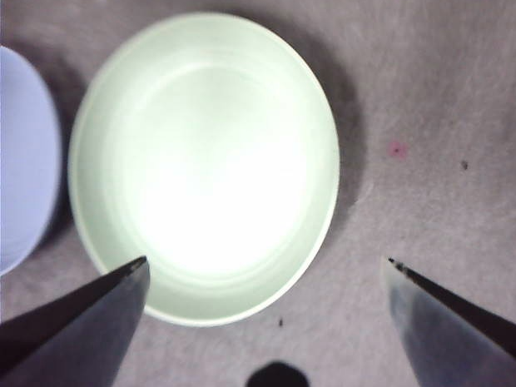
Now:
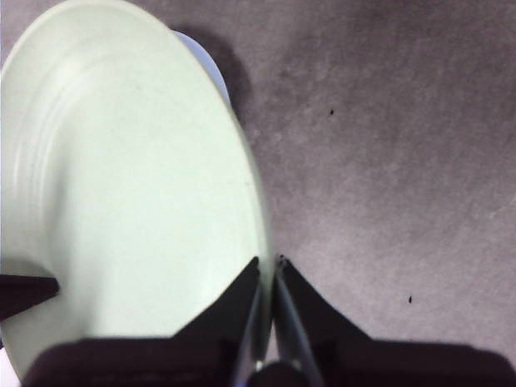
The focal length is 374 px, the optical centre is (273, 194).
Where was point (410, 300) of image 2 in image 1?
[282, 324]
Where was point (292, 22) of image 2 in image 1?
[120, 19]
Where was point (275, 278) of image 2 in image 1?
on the gripper
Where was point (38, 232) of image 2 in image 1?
out of view
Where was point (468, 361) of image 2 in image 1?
on the gripper
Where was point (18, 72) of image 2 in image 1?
out of view
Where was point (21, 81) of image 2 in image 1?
out of view
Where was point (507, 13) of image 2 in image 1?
out of view
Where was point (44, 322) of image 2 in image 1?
out of view
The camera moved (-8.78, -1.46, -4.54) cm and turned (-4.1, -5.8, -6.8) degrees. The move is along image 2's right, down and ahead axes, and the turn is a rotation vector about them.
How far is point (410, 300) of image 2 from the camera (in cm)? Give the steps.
In image 1: (282, 324)
Lens distortion: small
With the camera's turn undone = (282, 324) rotated by (4.1, 5.8, 6.8) degrees = (306, 298)
Parallax in x = 306 − 410 = -104 px
Pixels from centre = 306 − 273 = 33 px
Depth = (focal length × move right − pixels from centre × move ahead) ÷ parallax = (374 × (-8.78) − 33 × (-4.54)) ÷ (-104) = (-3283.72 − (-149.82)) ÷ (-104) = -3133.9 ÷ (-104) = 30.1 cm
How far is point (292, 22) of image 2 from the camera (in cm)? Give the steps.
In image 1: (120, 19)
Lens distortion: small
With the camera's turn undone = (120, 19) rotated by (4.1, 5.8, 6.8) degrees = (181, -23)
Parallax in x = 181 − 292 = -111 px
Pixels from centre = 181 − 273 = -92 px
Depth = (focal length × move right − pixels from centre × move ahead) ÷ parallax = (374 × (-8.78) − (-92) × (-4.54)) ÷ (-111) = (-3283.72 − 417.68) ÷ (-111) = -3701.4 ÷ (-111) = 33.3 cm
